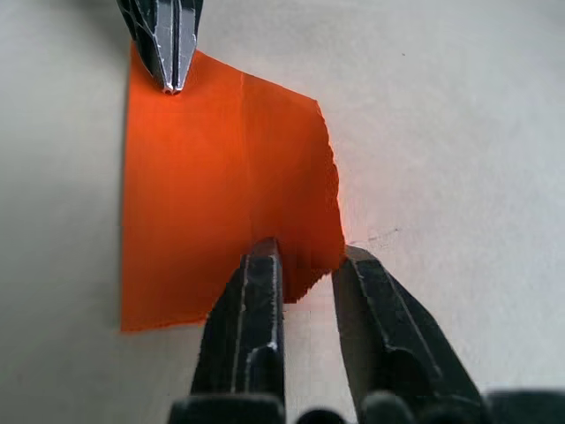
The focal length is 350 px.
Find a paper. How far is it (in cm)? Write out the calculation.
Location: (230, 168)
Edge pixels: (124, 191), (336, 193)
Span in the image = √((336 - 124)² + (193 - 191)²) = 212 px
Real span ≈ 7.0 cm
Depth = focal length · real span / span in the image = 350 · 7.0 / 212 = 11.6 cm
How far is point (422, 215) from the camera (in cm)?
12.3
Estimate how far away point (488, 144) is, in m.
0.150
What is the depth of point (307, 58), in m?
0.155
